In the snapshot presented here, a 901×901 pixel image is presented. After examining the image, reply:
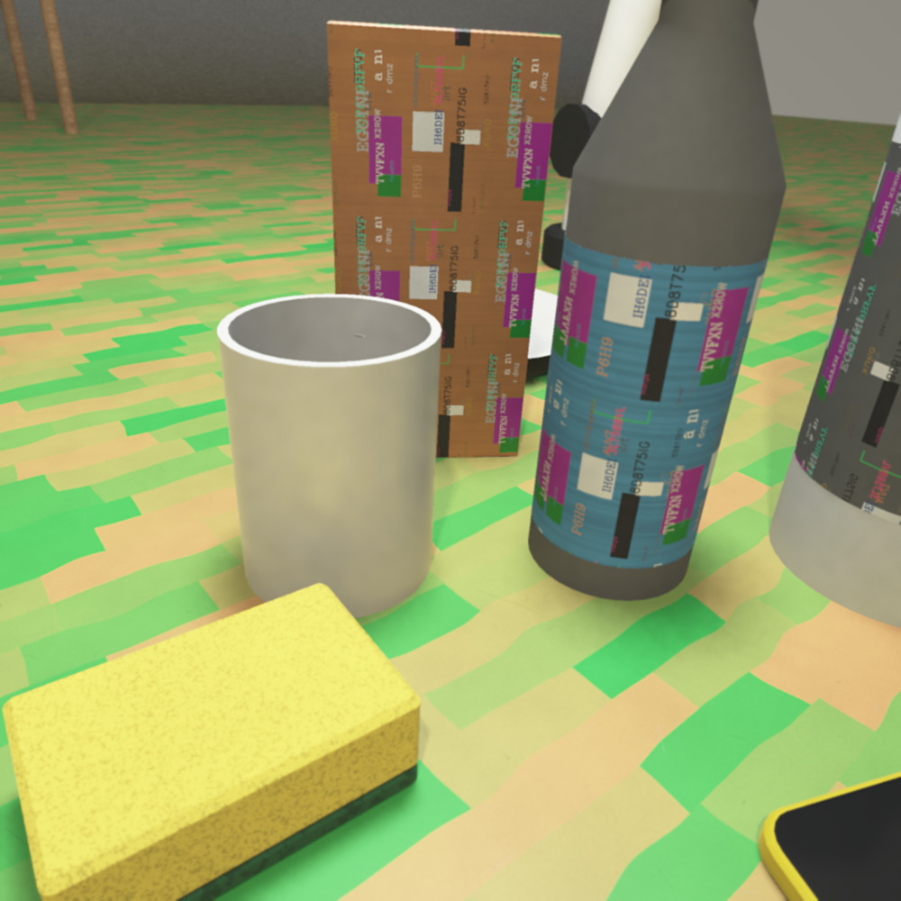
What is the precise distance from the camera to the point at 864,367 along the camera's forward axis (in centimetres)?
23.8

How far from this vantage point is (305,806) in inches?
6.55

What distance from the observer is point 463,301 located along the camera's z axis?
1.022ft

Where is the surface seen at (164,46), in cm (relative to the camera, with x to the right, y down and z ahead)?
(-101.7, -143.7, 251.6)

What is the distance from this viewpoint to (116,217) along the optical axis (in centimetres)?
81.0

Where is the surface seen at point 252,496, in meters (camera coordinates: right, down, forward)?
(-0.064, 0.015, 0.230)

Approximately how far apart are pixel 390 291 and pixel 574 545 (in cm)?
13.4

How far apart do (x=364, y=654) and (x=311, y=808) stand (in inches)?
1.50

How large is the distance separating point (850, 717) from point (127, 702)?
207 millimetres

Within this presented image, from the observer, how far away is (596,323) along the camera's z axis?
0.722ft

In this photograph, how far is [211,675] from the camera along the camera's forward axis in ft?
0.587

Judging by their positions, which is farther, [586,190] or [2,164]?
[2,164]

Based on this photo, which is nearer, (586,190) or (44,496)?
(586,190)

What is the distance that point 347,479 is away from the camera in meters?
0.218

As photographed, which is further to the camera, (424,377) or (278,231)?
(278,231)

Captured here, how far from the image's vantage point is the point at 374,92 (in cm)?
26.8

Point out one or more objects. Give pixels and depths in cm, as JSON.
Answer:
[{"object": "sponge", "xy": [210, 753], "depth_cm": 15.9}]

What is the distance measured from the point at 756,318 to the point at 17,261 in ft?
2.095
